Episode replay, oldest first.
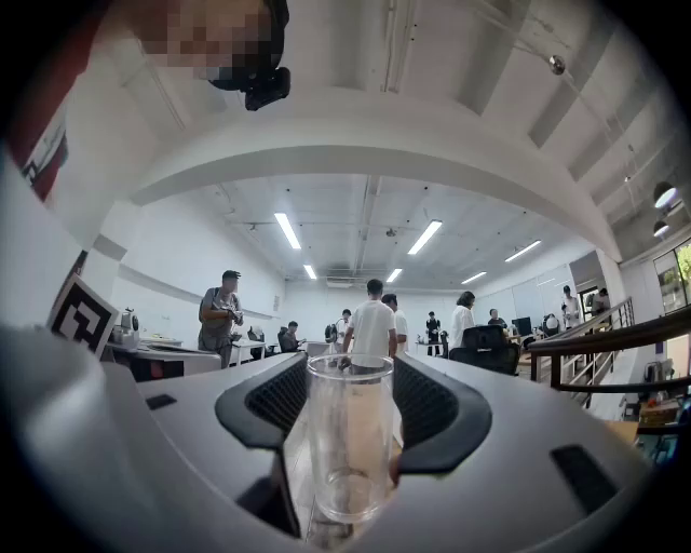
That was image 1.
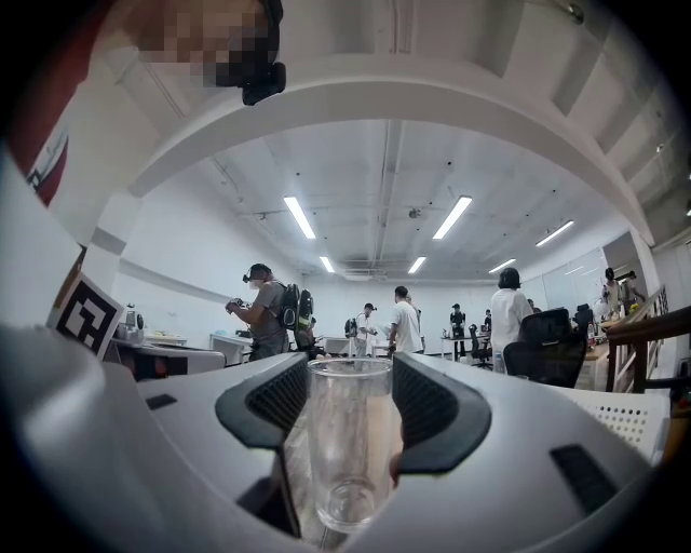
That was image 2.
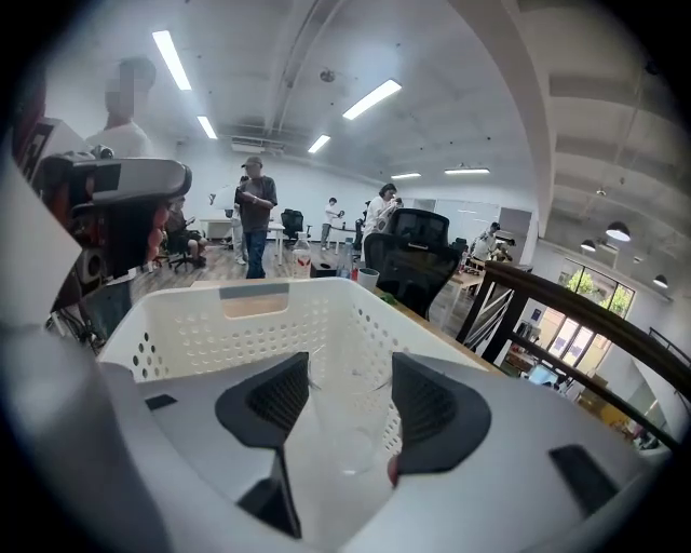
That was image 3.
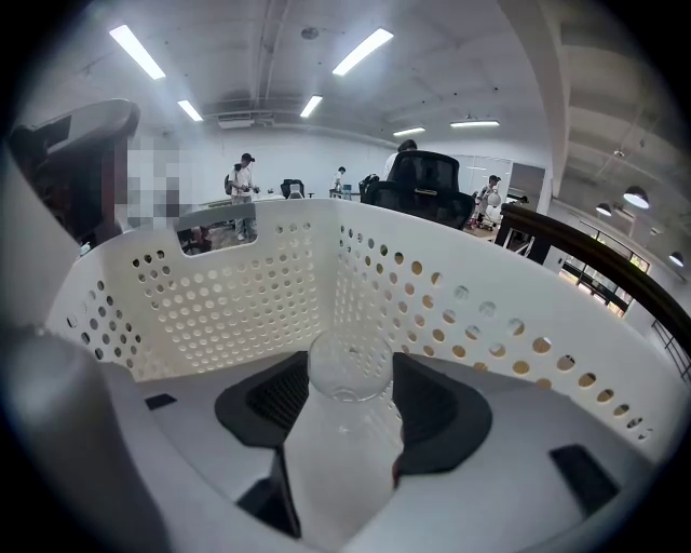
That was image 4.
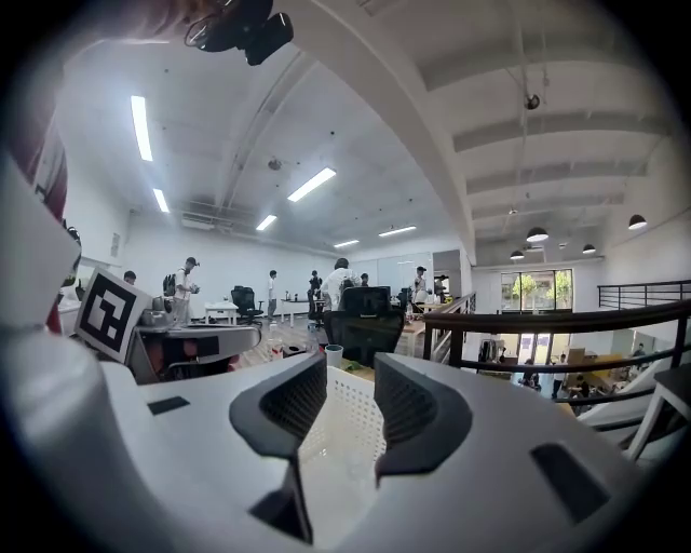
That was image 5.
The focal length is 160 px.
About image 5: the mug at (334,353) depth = 67 cm
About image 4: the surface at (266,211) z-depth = 15 cm
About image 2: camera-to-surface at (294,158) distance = 211 cm
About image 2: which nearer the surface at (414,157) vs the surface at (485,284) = The surface at (414,157)
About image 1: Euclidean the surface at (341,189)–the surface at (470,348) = 288 cm
